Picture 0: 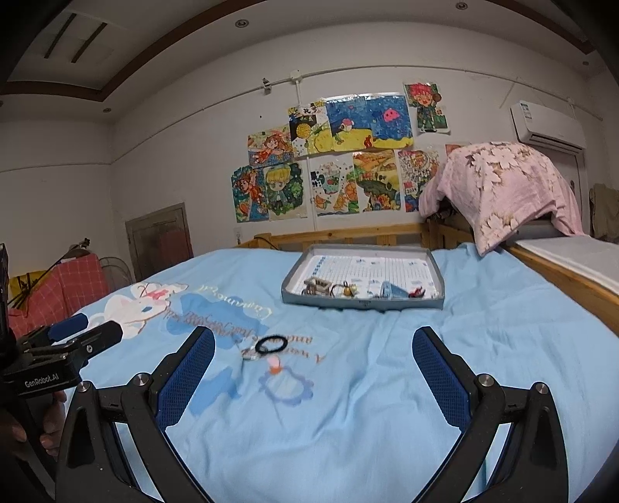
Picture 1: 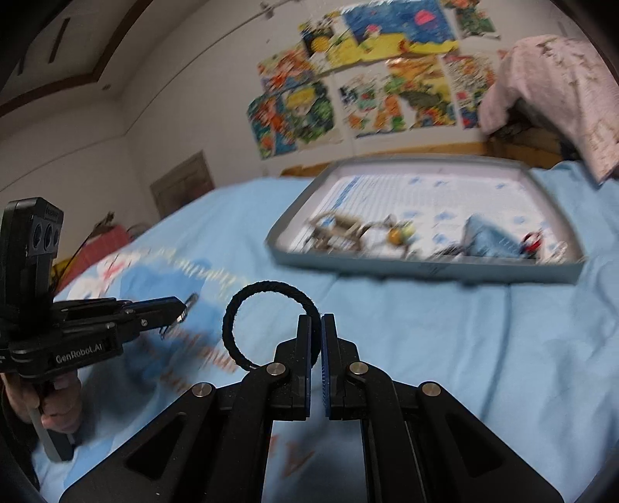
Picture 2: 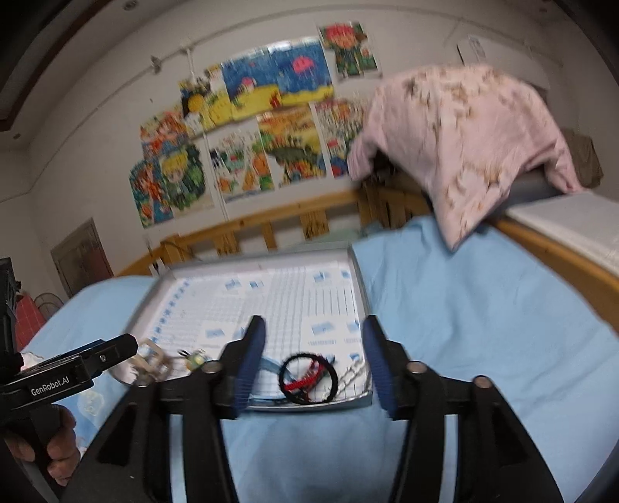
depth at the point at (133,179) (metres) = 1.0
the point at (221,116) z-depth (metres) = 0.9
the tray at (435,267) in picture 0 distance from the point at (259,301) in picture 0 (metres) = 0.4
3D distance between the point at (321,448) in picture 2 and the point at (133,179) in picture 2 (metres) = 1.5
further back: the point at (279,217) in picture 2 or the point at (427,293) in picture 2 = point at (279,217) in picture 2
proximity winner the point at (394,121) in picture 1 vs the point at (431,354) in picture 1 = point at (431,354) in picture 1
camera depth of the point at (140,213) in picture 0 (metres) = 1.8
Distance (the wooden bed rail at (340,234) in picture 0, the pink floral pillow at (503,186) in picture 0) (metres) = 1.0
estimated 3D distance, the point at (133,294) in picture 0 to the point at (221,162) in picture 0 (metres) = 1.3
